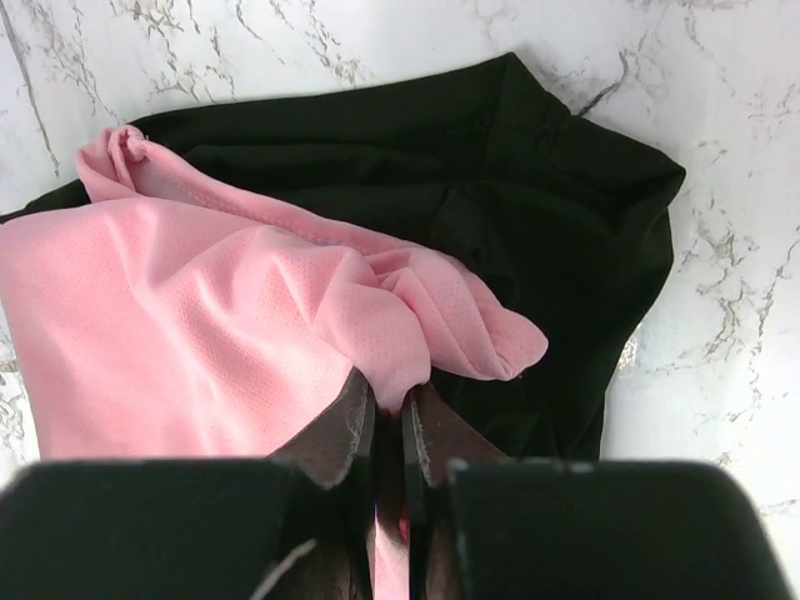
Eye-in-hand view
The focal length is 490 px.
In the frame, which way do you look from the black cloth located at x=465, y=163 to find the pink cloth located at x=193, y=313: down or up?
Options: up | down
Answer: down
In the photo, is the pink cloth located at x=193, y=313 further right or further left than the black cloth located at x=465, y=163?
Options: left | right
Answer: left
